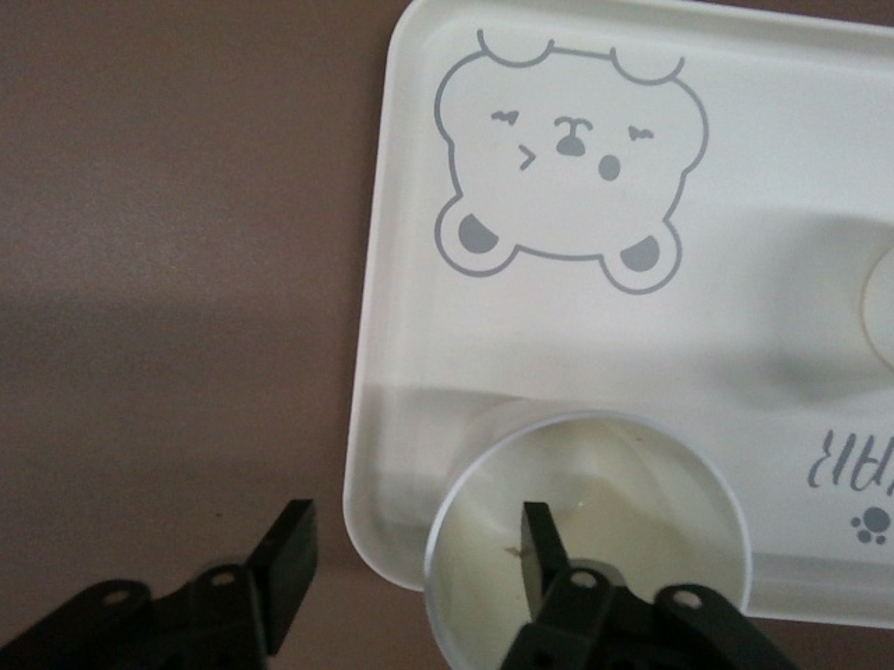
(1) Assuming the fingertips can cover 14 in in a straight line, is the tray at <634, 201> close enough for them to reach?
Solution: yep
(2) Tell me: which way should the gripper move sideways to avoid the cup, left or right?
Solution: left
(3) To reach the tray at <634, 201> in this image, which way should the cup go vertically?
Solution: up
